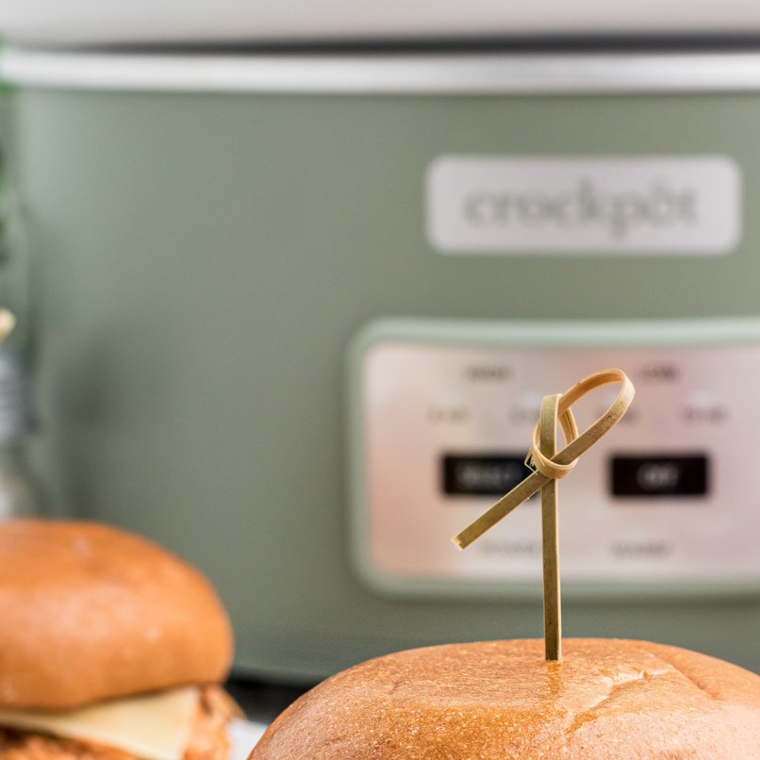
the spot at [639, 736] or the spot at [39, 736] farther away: The spot at [39, 736]
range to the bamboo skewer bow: 0.536 meters
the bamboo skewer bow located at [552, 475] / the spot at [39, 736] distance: 0.218 meters
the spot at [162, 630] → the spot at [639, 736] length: 0.238 meters
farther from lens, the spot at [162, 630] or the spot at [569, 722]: The spot at [162, 630]
